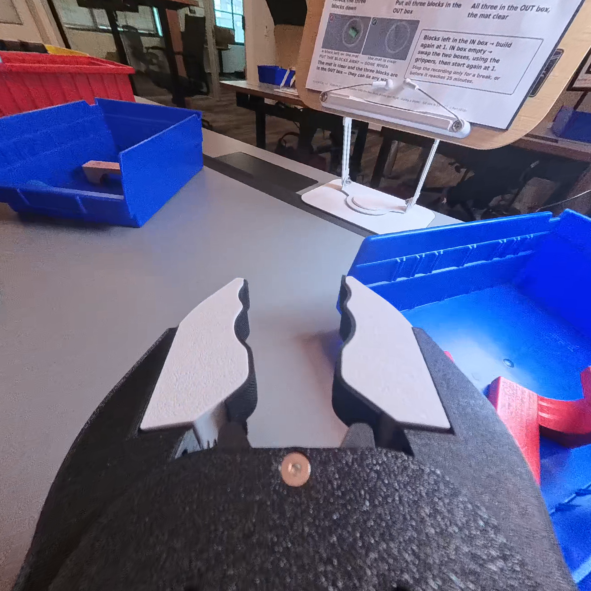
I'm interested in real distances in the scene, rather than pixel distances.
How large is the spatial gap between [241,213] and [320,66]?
243mm

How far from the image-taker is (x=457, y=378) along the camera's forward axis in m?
0.07

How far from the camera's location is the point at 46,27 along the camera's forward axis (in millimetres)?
4068

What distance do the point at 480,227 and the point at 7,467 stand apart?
1.382 ft

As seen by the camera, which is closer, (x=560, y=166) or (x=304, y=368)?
(x=304, y=368)

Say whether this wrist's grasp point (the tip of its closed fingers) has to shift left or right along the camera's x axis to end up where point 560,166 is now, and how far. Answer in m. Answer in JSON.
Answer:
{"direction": "right", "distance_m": 1.202}

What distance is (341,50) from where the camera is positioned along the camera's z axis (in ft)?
1.14

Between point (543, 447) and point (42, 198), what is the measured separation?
23.53 inches

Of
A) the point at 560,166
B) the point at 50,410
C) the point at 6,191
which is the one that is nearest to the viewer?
the point at 50,410

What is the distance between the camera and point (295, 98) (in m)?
1.62

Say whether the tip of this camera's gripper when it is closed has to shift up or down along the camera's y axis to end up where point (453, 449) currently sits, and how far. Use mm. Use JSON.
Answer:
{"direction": "down", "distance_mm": 43}

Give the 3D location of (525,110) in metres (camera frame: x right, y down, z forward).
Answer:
(0.257, -0.207, 0.277)

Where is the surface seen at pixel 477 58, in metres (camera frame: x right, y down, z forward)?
(0.207, -0.269, 0.282)

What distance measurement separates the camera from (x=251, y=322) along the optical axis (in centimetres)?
26.2

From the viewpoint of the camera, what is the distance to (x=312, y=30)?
0.36 meters

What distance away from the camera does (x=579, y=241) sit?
0.28 meters

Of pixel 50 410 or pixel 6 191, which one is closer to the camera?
pixel 50 410

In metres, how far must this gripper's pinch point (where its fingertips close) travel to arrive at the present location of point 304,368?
0.12

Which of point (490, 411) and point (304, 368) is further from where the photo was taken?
point (304, 368)

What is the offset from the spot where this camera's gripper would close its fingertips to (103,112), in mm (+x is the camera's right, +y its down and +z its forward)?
(-384, -358, 351)

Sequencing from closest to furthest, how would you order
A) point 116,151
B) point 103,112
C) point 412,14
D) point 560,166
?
1. point 412,14
2. point 103,112
3. point 116,151
4. point 560,166

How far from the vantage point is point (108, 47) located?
4254 millimetres

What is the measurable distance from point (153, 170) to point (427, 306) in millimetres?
422

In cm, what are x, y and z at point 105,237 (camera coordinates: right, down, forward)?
(-26.2, -8.0, 34.1)

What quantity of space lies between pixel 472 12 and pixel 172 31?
13.385 feet

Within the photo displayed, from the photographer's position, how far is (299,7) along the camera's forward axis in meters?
1.46
